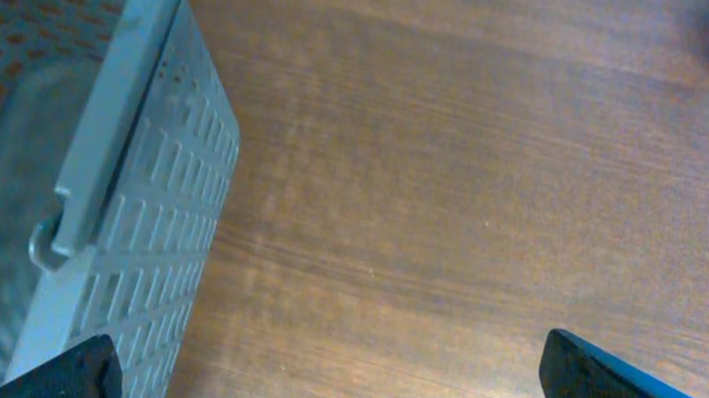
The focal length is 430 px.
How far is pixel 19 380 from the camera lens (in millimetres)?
69

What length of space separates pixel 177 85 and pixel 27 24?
0.831ft

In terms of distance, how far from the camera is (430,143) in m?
0.429

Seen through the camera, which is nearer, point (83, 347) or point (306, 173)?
point (83, 347)

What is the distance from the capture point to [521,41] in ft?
1.459

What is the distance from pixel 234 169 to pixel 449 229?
217 millimetres

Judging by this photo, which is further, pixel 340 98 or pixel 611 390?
pixel 340 98

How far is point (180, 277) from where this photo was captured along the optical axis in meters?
0.323

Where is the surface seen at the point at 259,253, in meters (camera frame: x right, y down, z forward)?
(-0.092, 0.052, 0.412)

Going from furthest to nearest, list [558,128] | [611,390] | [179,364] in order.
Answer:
[558,128] > [179,364] > [611,390]

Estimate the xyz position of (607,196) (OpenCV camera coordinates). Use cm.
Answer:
(24.3, -0.2, 42.2)

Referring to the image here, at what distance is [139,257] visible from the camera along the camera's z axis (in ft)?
0.731

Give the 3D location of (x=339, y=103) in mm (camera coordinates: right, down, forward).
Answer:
(-16, -96, 434)

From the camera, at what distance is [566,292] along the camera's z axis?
16.08 inches

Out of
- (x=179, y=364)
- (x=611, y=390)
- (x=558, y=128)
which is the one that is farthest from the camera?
(x=558, y=128)

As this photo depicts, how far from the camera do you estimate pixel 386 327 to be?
0.403m

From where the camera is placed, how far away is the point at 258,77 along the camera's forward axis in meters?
0.438

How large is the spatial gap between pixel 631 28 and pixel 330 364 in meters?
0.449

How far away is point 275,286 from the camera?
0.407m

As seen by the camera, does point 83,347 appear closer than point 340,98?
Yes

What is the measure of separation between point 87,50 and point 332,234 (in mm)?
293

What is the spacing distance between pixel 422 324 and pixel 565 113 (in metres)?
0.251

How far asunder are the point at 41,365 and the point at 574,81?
48.1cm
